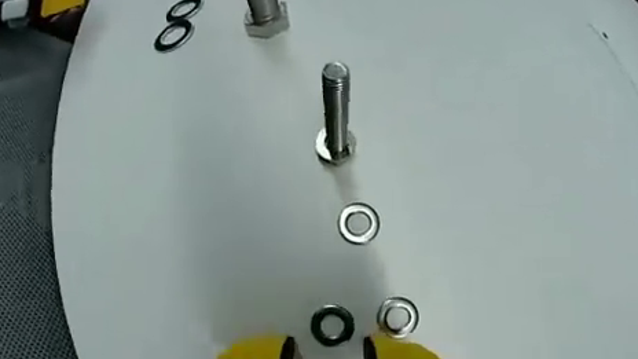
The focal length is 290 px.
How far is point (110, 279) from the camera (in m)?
0.137
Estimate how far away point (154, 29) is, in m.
0.185
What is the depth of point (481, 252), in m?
0.127
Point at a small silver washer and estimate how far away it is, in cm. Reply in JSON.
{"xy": [363, 211], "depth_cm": 13.6}
